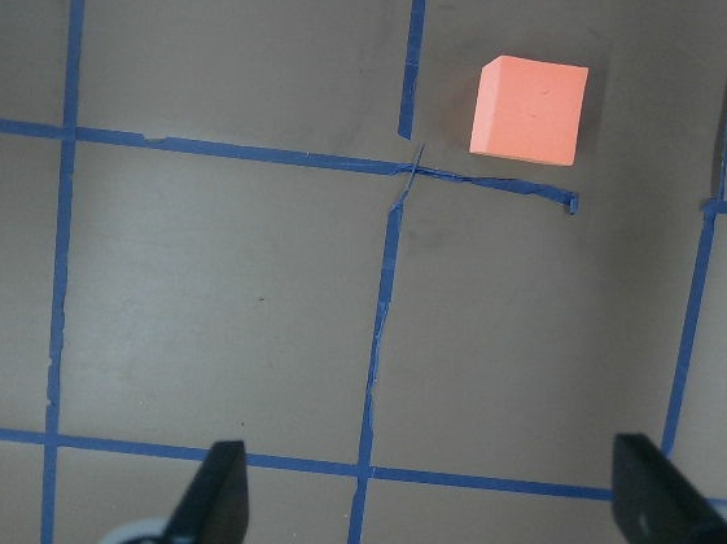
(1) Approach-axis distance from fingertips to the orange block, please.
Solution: The orange block: 24.0 cm.
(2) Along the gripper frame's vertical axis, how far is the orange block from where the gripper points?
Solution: I'd say 12.0 cm up.
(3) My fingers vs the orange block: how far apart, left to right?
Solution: Close to 8.1 cm right.
